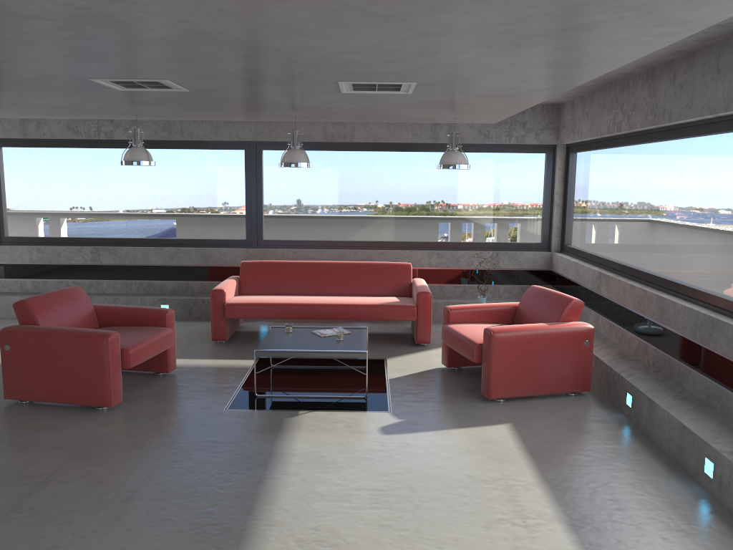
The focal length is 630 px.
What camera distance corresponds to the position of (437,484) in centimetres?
412

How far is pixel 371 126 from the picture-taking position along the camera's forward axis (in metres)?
8.71

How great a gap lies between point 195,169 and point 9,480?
18.4 ft

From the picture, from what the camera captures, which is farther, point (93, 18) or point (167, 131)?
point (167, 131)

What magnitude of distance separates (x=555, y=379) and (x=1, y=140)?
7.97m

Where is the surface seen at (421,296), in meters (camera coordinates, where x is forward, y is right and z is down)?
(7.41, 0.65, 0.25)

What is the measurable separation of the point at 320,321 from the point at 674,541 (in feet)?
19.2

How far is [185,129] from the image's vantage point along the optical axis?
28.6 ft

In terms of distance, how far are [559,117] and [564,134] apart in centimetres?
36

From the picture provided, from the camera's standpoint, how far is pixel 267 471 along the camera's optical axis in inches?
168

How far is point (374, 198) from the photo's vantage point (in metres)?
9.00

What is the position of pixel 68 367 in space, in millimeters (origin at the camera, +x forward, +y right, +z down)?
(5293, -2486, 767)

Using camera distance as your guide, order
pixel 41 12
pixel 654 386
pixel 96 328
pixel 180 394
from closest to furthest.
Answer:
1. pixel 41 12
2. pixel 654 386
3. pixel 180 394
4. pixel 96 328

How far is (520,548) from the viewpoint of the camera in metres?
3.41

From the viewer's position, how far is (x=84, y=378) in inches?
208

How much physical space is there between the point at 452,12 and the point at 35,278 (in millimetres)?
8259

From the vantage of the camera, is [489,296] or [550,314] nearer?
[550,314]

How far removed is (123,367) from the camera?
214 inches

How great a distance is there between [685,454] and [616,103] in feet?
12.6

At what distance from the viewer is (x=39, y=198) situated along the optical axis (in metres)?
9.03

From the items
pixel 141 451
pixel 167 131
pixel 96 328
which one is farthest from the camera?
pixel 167 131

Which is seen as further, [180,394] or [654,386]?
[180,394]

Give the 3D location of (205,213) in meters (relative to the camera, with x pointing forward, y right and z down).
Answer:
(9.05, -2.29, -0.87)
